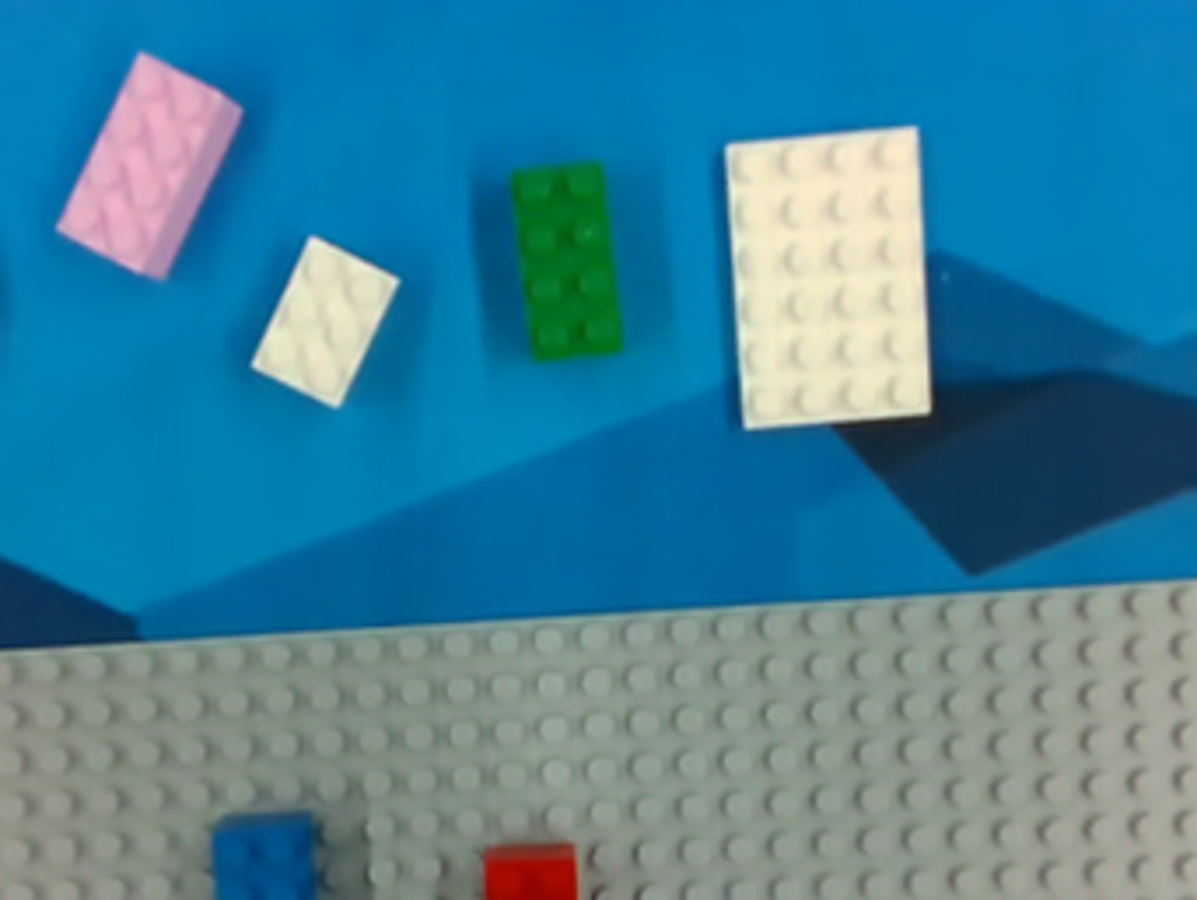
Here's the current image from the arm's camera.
Question: One person says the grey studded baseplate is left of the small red Lego block at <530, 880> in the camera view; another says right. Which word did the correct person use: right or left?
A. right
B. left
Answer: A. right

Question: If the image were flipped left-to-right, on which side of the grey studded baseplate would the blue block at <260, 842> be, right or left?
A. right
B. left
Answer: A. right

Question: Would turning the camera left swing it toward or away from the blue block at <260, 842>?
A. toward
B. away from
Answer: A. toward

